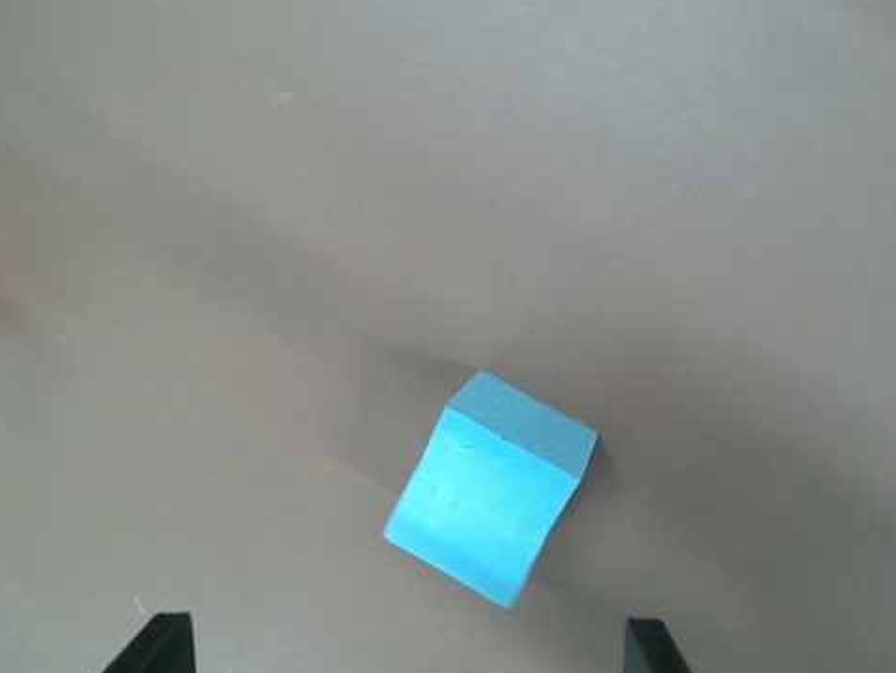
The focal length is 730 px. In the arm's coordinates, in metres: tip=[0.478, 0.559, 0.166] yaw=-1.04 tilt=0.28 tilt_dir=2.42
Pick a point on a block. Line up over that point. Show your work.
Block: at (503, 464)
Spot straight below the gripper: (514, 467)
Error right in the picture ~ -0.004 m
Error up in the picture ~ 0.001 m
Picture right, in the arm's axes = (cos(yaw), sin(yaw)) = (cos(-1.04), sin(-1.04)) = (0.506, -0.862)
Picture up, in the arm's axes = (-sin(yaw), cos(yaw)) = (0.862, 0.506)
Move = error right * picture right + error up * picture up = -0.004 * (0.506, -0.862) + 0.001 * (0.862, 0.506) = (-0.001, 0.004) m
New position = tip + move = (0.478, 0.559) + (-0.001, 0.004) = (0.477, 0.563) m
Length of the move = sqrt((-0.001)**2 + 0.004**2) = 0.004 m
Lined up before the move (within 0.02 m)? 0.004 < 0.02, so yes
